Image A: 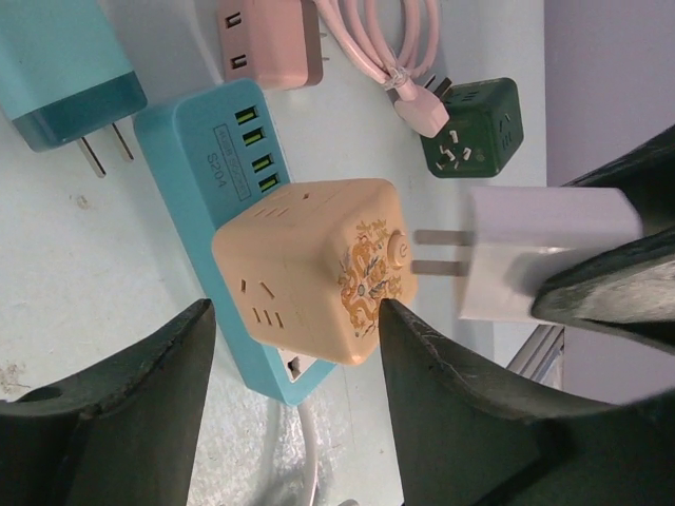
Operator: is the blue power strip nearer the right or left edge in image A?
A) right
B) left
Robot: B) left
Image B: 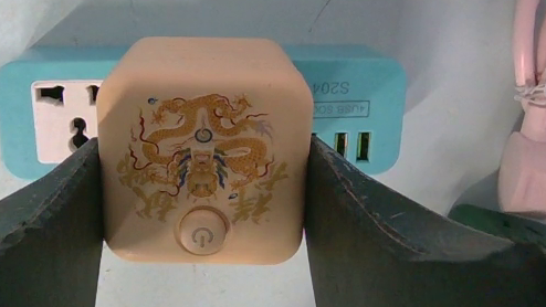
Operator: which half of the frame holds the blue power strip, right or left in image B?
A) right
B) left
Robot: A) right
